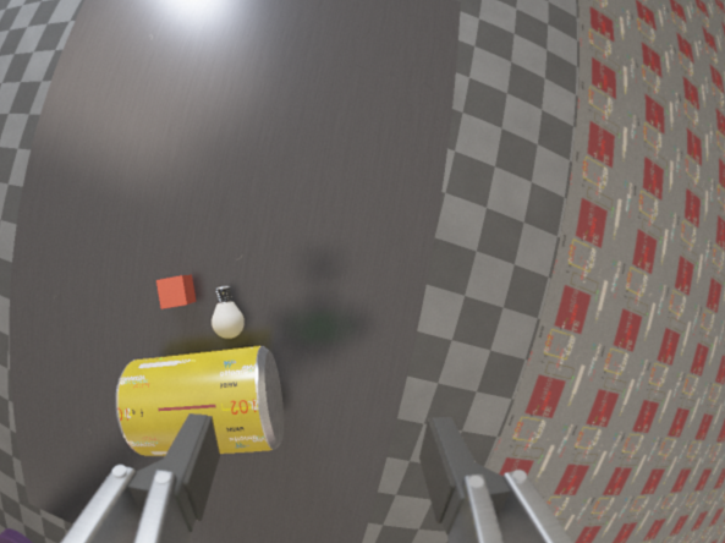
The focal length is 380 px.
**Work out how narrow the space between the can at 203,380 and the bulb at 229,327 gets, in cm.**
~1 centimetre.

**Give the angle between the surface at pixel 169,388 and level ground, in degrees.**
~38 deg.

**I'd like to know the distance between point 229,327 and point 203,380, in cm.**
~5 centimetres.

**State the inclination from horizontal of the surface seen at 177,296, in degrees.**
~1 deg.

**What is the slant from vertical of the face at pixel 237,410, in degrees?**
~80 deg.

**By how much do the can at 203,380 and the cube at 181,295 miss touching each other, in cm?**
~4 centimetres.

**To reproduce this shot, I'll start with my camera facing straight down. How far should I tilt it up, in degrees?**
~6 deg.

